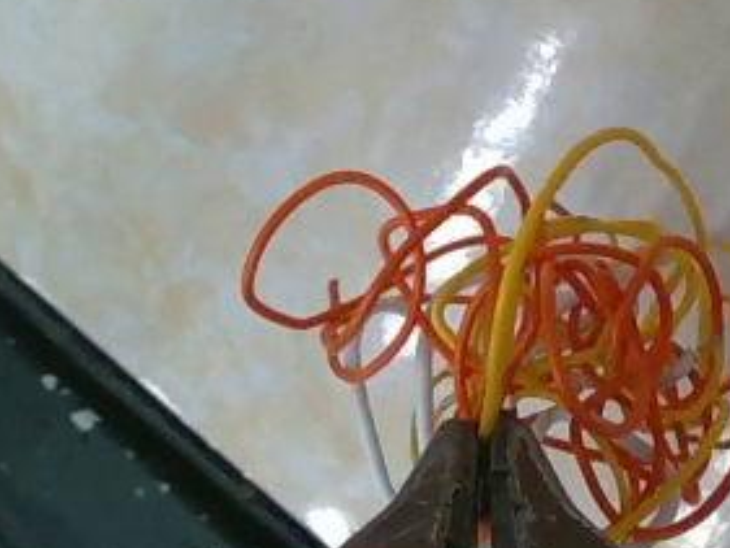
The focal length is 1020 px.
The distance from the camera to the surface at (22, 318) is 13.5 in.
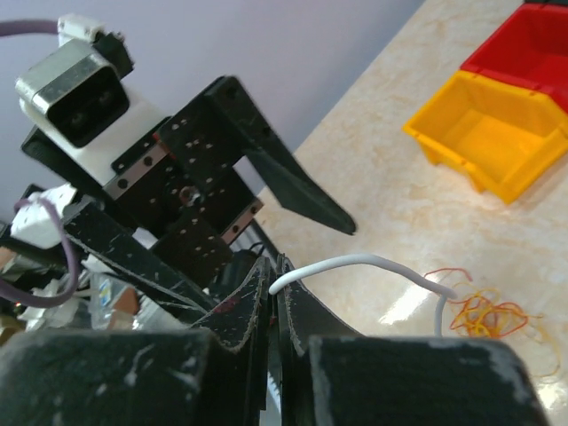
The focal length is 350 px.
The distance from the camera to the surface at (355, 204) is 24.5 in.
